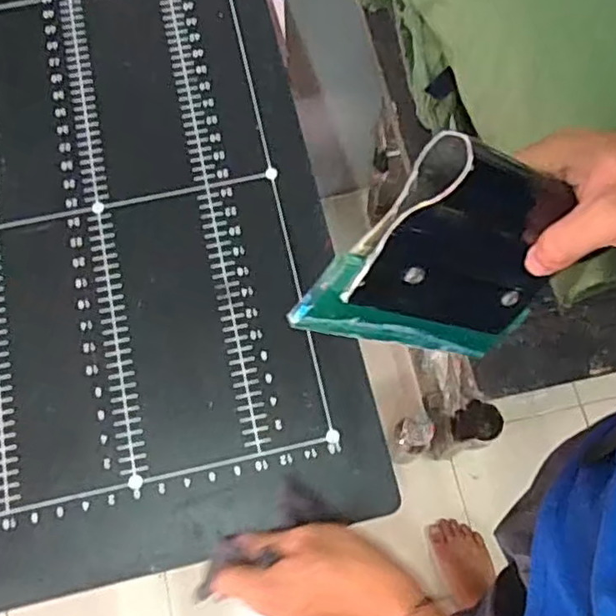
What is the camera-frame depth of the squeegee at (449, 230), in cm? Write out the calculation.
Edge pixels: (468, 135), (309, 332)
Actual span across the line of sight ≈ 14.2 cm
Span in the image = √((468 − 309)² + (332 − 135)²) = 253 px
Focal length ≈ 660 px
Depth = focal length × actual span / span in the image = 660 × 14.2 / 253 = 37.0 cm
